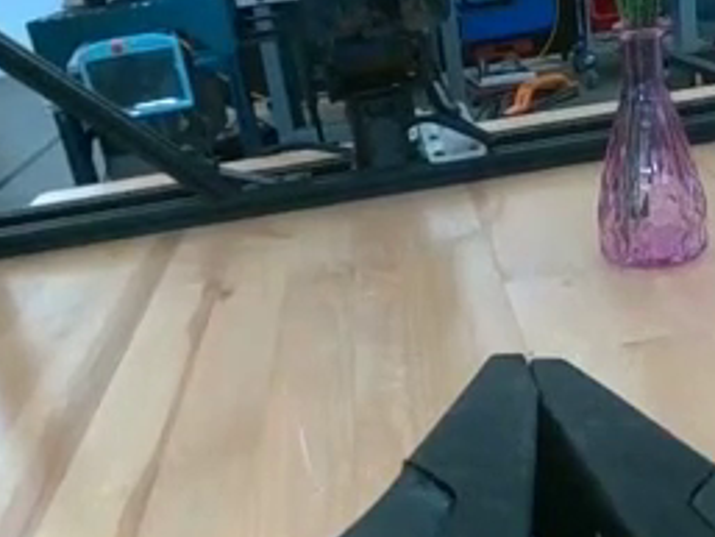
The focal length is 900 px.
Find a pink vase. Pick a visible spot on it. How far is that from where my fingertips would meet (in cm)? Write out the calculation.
Where the fingertips would meet: at (534, 390), depth: about 10.9 cm
Pink vase: at (652, 190), depth: about 54.9 cm
Forward = object depth - fingertip depth = 54.9 - 10.9 = 44.0 cm
Right of the fingertips: about 11.5 cm
Down from the fingertips: about -4.7 cm
Total distance = sqrt(forward^2 + right^2 + down^2) = sqrt(44.0^2 + 11.5^2 + (-4.7)^2) = 45.7 cm
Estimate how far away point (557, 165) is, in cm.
77.4
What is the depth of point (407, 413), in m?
0.445
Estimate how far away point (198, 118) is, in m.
2.750
